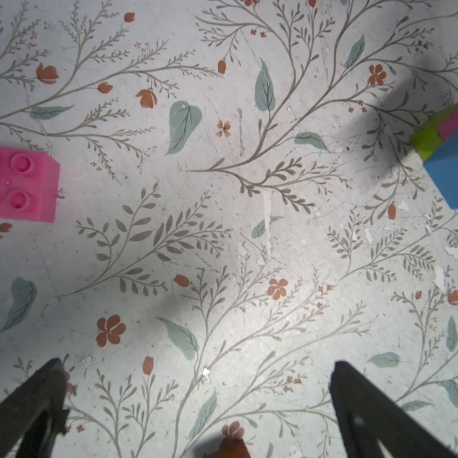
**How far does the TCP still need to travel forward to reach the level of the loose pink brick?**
approximately 5.8 cm

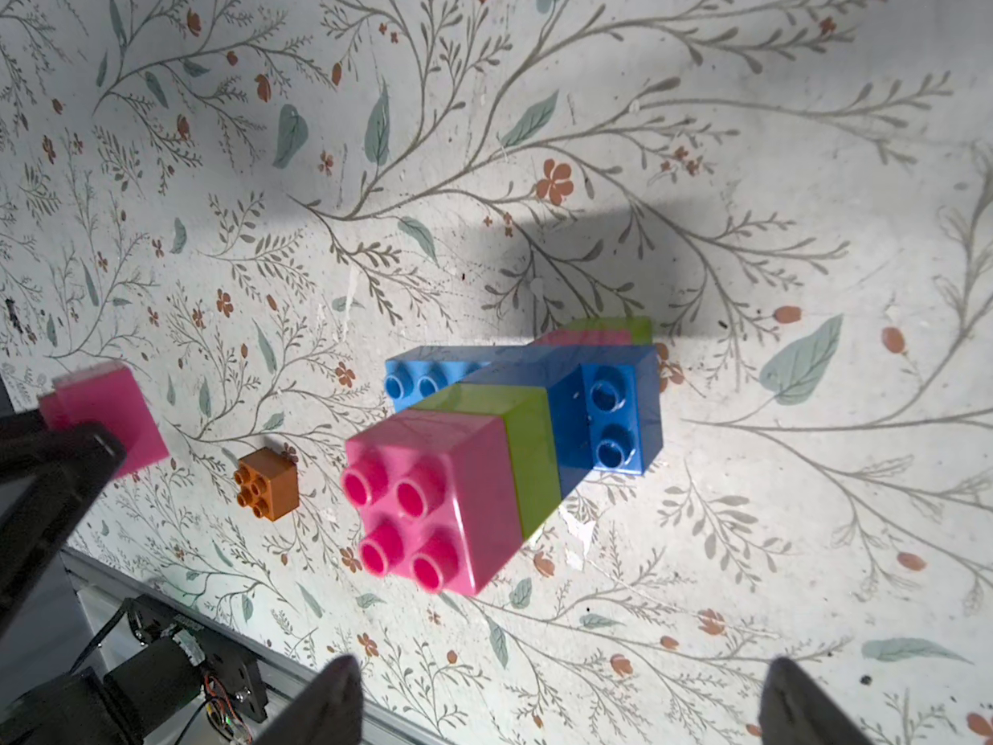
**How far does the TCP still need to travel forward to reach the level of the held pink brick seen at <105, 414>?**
approximately 8.7 cm

